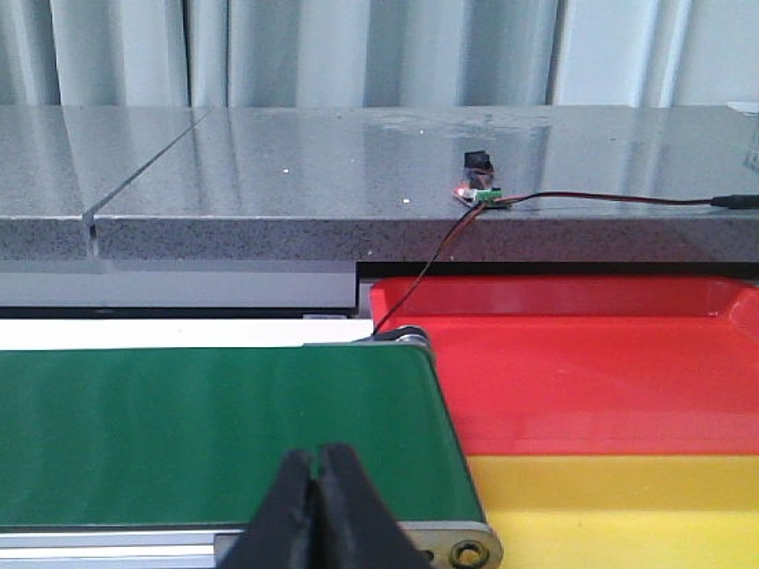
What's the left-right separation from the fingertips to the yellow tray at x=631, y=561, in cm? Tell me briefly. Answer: From here, 15.3 cm right.
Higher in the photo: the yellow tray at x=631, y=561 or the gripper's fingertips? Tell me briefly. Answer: In the photo, the gripper's fingertips appear higher than the yellow tray at x=631, y=561.
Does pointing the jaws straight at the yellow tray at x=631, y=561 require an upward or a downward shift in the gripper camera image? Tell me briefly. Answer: Go down.
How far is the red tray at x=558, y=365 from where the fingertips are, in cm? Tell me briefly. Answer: It's 44.3 cm.
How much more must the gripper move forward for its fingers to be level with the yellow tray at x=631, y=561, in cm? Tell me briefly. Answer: 17.7 cm ahead.
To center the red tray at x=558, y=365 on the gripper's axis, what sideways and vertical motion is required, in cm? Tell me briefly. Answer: The gripper should go 18.1 cm right and 14.8 cm down.
